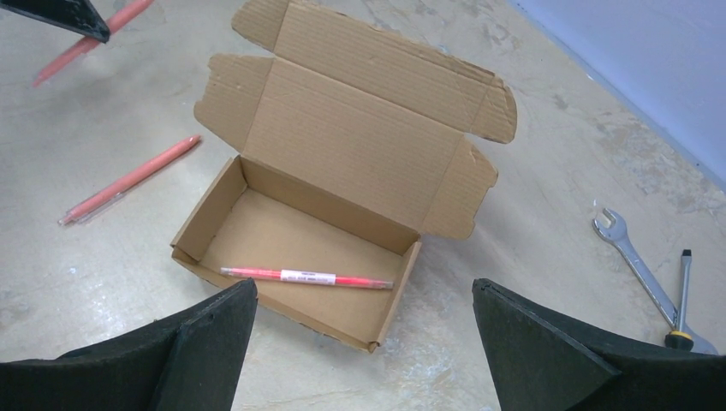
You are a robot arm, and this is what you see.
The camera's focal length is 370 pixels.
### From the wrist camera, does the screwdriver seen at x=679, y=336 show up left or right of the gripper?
Right.

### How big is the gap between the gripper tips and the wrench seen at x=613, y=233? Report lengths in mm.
353 mm.

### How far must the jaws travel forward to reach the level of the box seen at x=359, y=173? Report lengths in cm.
16.9 cm.

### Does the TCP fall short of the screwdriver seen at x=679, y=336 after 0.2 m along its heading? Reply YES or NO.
NO.

